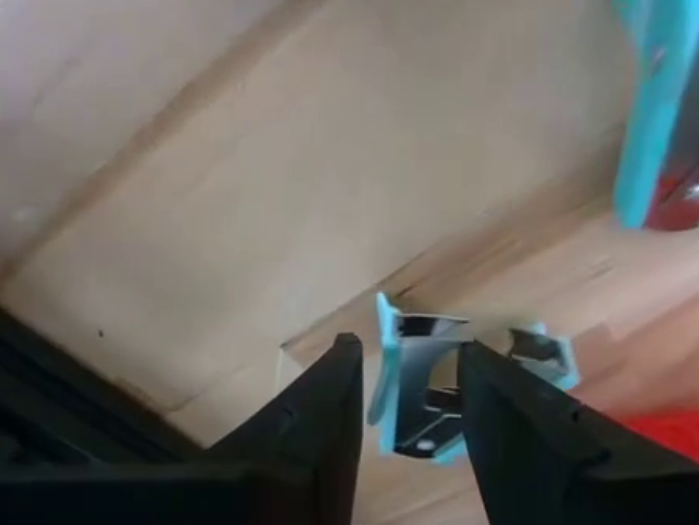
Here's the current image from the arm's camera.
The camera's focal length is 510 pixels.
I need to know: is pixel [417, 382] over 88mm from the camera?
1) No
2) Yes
2

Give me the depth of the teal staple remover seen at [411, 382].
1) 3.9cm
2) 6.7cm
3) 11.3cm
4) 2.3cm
3

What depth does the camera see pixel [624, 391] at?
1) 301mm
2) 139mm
2

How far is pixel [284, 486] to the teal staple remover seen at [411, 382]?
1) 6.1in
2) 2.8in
2

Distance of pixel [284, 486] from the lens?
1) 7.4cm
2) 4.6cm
2

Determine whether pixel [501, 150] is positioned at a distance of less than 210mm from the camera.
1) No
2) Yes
2

